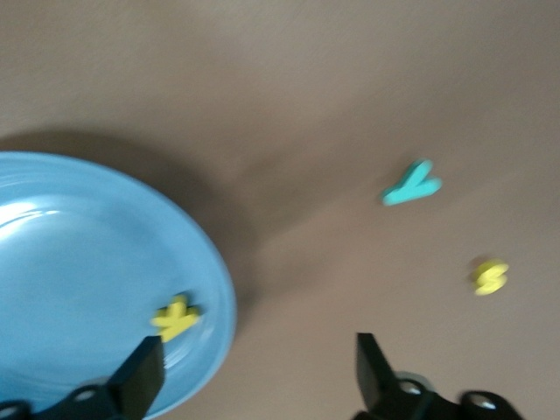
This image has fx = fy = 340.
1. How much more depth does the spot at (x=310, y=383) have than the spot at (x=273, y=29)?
about 0.112 m
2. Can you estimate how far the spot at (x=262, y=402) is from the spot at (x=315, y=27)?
about 0.281 m
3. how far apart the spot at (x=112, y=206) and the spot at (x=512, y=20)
about 0.248 m
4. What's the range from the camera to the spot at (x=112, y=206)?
about 0.190 m
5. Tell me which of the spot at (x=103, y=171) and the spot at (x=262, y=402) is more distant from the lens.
the spot at (x=262, y=402)
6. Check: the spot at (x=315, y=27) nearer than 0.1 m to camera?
no
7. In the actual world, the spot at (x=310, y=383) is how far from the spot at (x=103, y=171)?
about 0.231 m
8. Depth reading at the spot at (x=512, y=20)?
about 0.189 m
